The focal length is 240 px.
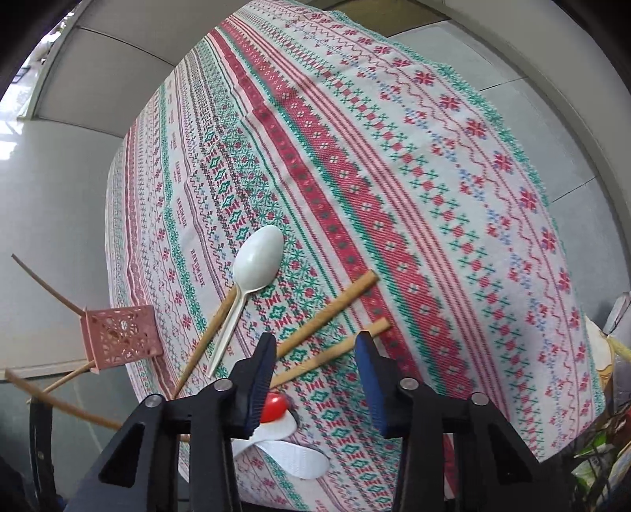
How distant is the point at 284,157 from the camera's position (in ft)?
0.580

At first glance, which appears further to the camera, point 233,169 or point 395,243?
point 233,169

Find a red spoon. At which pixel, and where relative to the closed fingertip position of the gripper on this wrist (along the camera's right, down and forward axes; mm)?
(274, 406), offset (-35, 68, 46)

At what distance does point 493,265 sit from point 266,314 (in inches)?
6.54

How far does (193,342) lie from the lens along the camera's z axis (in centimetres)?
23.1

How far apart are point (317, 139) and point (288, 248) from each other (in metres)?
0.088

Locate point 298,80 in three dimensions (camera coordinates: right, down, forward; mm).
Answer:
(-16, -175, 163)

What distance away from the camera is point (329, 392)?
16.6 cm

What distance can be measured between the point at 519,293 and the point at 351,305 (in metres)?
0.112

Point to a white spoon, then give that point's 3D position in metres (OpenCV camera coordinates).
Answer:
(252, 268), at (-0.048, -0.006, 0.179)

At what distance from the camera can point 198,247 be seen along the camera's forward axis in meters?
0.223

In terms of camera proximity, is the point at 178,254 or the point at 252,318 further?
the point at 178,254

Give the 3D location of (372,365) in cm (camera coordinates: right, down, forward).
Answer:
(2.2, 3.6, 9.1)

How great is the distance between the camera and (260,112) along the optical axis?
0.594 ft

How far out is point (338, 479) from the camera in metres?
0.163

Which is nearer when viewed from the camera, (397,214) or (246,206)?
(397,214)

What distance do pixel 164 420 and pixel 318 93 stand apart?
0.233 m

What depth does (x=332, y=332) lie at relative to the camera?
0.165 metres

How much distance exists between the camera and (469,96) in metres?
0.114

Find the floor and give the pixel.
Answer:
[552, 118]

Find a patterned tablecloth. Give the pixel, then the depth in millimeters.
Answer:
[394,177], 143 millimeters
